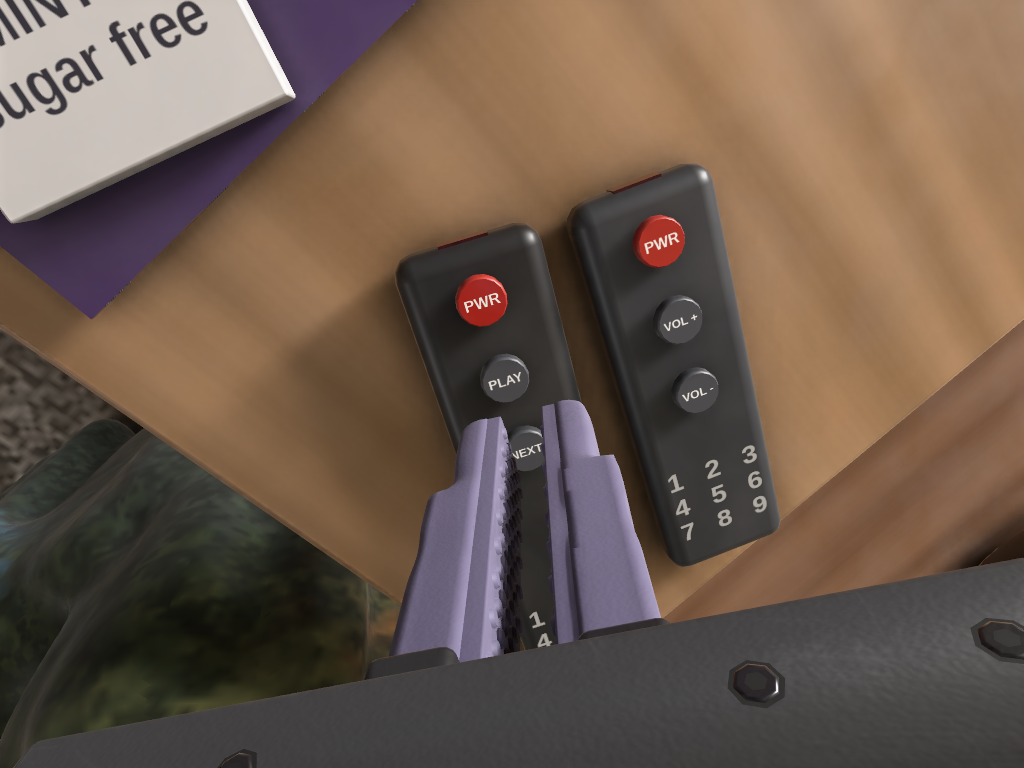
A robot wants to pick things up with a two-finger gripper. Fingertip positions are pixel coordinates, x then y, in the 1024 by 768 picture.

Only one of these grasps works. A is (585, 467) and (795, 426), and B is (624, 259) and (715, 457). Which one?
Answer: A

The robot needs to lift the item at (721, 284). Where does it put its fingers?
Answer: [[588, 413], [764, 345]]

